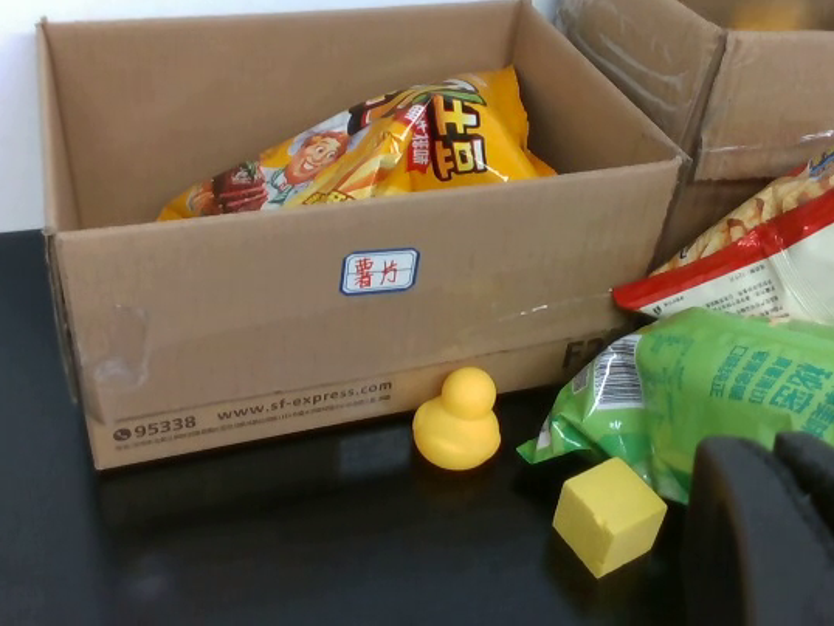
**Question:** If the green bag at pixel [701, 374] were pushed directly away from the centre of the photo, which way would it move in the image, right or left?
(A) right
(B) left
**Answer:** A

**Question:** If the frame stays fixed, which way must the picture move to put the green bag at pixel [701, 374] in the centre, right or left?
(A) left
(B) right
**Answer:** A

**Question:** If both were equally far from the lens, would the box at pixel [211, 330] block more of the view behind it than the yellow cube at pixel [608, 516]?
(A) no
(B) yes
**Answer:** B

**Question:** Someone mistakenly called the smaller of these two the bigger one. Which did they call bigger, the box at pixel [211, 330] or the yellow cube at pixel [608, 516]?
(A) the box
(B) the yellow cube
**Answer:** B

